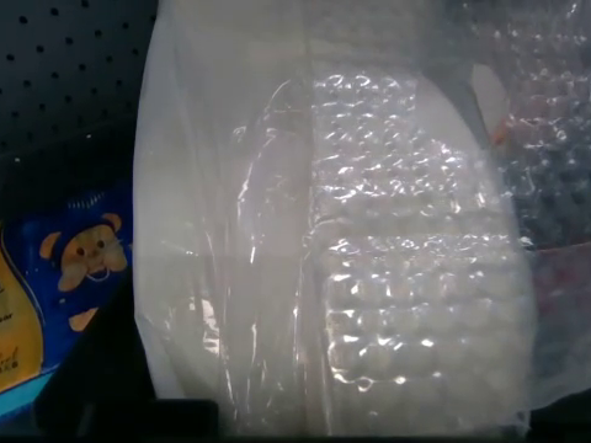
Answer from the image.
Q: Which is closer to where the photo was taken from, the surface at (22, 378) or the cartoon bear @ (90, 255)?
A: The surface at (22, 378) is closer.
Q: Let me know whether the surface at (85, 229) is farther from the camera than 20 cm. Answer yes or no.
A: Yes.
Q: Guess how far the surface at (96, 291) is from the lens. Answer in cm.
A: It's roughly 28.4 cm from the lens.
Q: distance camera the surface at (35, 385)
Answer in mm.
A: Roughly 258 mm.
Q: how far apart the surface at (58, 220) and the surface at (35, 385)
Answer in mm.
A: Just about 131 mm.
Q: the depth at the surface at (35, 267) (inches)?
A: Roughly 11.7 in.
